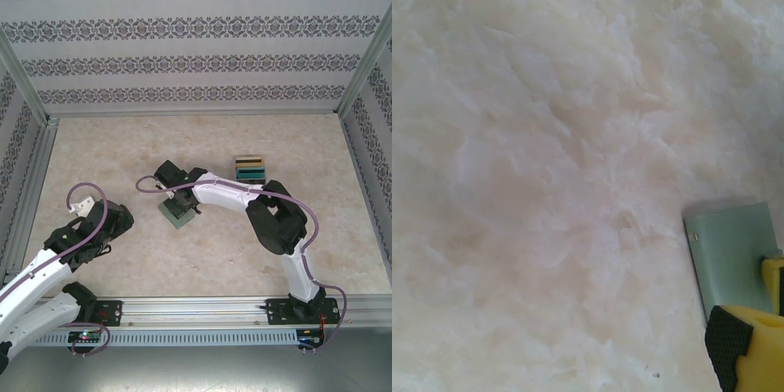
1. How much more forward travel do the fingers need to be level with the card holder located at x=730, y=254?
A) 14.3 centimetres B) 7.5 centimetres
A
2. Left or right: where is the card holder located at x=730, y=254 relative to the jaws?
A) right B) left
A
